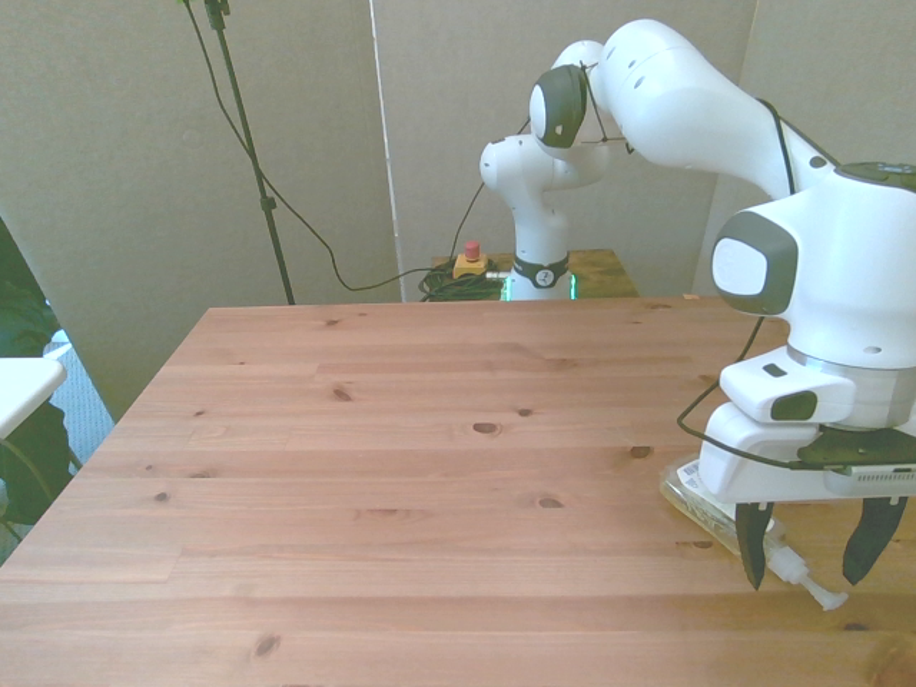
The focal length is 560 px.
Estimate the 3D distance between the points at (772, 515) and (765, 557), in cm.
4.1
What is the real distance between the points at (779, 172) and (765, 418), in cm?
29.4
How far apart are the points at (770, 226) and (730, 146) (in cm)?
18.4
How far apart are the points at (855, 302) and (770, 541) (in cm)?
21.2
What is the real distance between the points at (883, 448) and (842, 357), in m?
0.102
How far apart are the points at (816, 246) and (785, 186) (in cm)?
20.0
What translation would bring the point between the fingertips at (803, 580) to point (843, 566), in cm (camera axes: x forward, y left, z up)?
0.6, -3.9, 1.0
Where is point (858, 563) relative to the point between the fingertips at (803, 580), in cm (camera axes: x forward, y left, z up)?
-1.2, -3.9, 2.0
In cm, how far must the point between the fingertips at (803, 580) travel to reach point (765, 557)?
5.8
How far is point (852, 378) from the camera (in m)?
0.393
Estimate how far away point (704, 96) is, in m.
0.562
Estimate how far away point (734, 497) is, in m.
0.447
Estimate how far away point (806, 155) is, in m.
0.544
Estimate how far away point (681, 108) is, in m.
0.569
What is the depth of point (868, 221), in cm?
36.8
